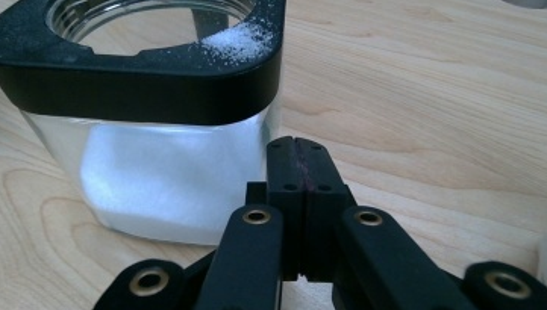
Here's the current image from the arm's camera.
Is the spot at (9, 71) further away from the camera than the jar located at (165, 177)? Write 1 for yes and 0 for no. 0
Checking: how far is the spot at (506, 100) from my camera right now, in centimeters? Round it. Approximately 20 cm
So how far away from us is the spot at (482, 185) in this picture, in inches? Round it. Approximately 6 in
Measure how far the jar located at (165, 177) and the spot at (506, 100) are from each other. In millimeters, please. Approximately 201 mm
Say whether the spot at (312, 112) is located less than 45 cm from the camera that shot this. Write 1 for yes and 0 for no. 1
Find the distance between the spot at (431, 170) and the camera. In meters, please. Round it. Approximately 0.16 m
